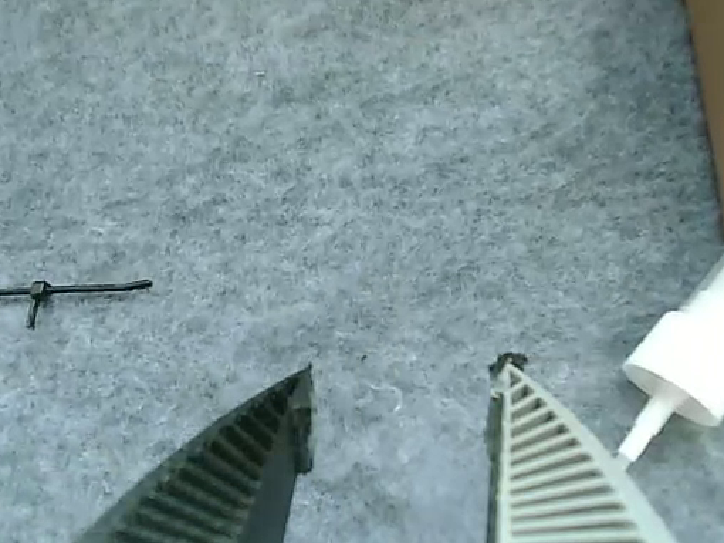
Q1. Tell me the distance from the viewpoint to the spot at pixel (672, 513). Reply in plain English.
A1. I'd say 6 in.

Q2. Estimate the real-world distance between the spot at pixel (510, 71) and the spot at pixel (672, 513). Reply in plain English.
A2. roughly 5 in

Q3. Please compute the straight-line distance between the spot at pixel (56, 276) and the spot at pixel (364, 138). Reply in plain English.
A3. Looks like 4 in.

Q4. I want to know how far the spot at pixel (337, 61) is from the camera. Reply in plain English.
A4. 7 in or so.

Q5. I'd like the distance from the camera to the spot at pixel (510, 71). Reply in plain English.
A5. 7 in.

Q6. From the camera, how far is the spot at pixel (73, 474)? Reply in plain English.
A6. It's 7 in away.

